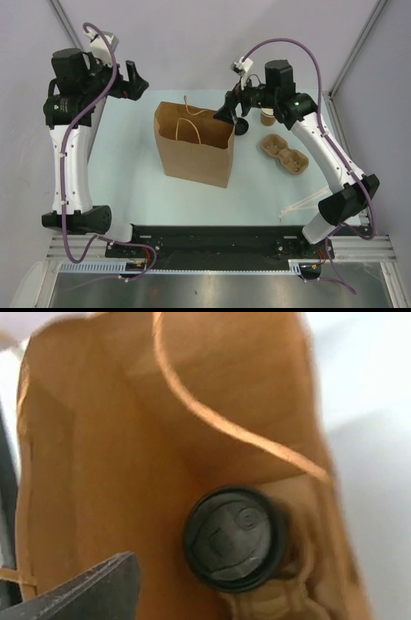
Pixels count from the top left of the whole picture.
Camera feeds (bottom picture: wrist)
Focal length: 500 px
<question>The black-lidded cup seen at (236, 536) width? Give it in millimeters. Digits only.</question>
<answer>82</answer>
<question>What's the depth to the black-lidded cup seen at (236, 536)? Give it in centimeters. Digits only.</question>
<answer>40.2</answer>
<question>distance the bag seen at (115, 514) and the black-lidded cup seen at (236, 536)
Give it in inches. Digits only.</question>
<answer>4.5</answer>
